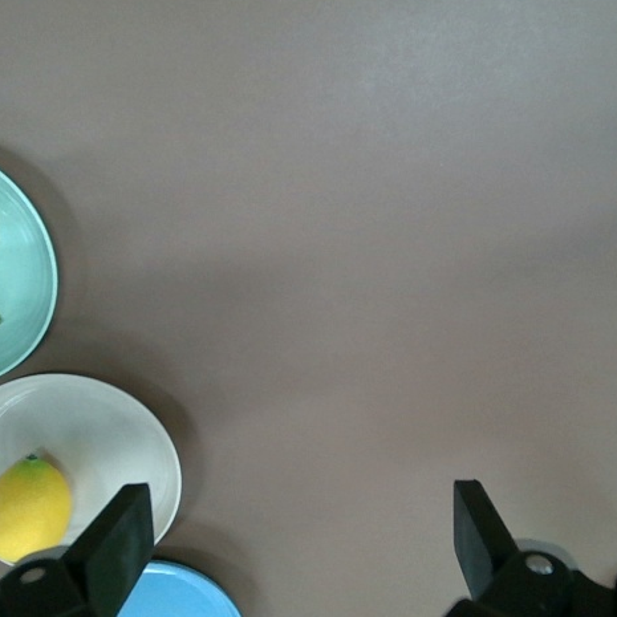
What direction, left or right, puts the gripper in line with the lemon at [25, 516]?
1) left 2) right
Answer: 1
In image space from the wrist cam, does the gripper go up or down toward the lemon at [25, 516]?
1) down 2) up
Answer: 1
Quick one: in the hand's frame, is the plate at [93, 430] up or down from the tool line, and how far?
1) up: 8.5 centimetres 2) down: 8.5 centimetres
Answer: 2
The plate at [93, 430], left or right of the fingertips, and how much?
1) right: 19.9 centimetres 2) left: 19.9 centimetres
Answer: 2
